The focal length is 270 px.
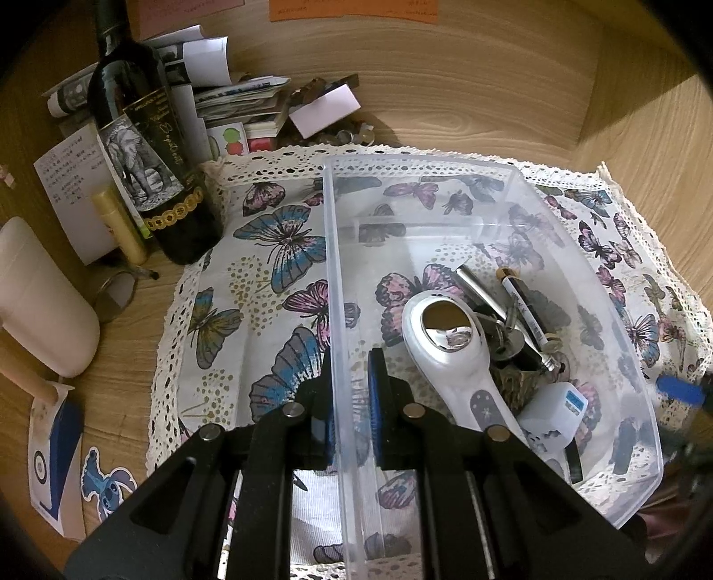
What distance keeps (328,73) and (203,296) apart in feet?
0.97

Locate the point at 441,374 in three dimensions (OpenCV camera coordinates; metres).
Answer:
(0.044, 0.044, 0.131)

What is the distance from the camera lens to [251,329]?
0.18 metres

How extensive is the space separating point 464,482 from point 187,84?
0.29 meters

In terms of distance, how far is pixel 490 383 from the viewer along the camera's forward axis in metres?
0.13

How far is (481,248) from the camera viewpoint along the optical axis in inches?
9.05

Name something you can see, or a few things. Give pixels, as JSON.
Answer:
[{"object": "clear bin", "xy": [446, 187]}]

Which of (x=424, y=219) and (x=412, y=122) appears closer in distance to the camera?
(x=424, y=219)

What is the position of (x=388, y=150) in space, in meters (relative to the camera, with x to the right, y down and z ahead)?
(0.035, -0.148, 0.267)

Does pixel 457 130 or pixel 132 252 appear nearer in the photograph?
pixel 132 252

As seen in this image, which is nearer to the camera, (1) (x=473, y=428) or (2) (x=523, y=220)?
(1) (x=473, y=428)

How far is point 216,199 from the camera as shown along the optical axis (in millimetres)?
255

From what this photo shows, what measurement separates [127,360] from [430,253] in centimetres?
28.1

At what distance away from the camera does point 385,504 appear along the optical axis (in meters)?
0.11

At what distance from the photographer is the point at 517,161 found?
0.30 metres

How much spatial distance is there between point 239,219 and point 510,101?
1.358 ft

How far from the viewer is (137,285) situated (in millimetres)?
218

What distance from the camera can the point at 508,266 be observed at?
21.8 cm
